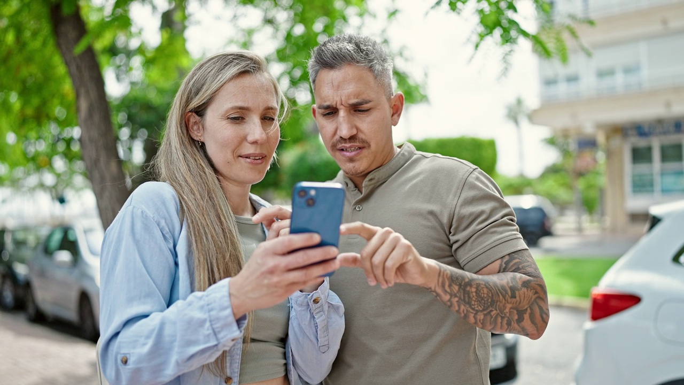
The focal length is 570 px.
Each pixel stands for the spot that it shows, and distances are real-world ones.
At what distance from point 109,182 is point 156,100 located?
6.12m

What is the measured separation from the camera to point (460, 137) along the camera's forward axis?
91.7 ft

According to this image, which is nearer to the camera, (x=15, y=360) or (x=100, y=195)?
(x=100, y=195)

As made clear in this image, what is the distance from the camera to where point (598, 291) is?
11.9 ft

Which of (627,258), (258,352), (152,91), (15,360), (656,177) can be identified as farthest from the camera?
(656,177)

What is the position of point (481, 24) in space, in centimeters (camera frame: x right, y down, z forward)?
(74, -89, 303)

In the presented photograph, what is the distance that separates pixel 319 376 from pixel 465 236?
0.77 metres

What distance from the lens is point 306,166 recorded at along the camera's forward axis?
24.6 meters

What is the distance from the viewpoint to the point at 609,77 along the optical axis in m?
22.1

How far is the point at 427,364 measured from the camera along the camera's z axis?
6.89ft

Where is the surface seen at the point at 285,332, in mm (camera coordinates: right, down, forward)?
(-209, 513, 2104)

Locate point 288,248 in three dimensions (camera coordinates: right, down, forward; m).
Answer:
(-0.12, 0.13, 1.32)

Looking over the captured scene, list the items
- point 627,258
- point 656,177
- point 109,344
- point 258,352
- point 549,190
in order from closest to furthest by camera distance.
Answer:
1. point 109,344
2. point 258,352
3. point 627,258
4. point 656,177
5. point 549,190

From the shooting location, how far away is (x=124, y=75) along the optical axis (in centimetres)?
824

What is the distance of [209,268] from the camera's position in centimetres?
179

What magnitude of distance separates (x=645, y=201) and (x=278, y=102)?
924 inches

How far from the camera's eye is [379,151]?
91.7 inches

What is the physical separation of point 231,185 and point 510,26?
5.79 ft

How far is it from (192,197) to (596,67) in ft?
76.6

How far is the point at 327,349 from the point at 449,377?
46 cm

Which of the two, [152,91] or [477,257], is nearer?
[477,257]

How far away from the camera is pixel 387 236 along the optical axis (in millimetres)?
1557

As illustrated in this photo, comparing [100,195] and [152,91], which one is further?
[152,91]
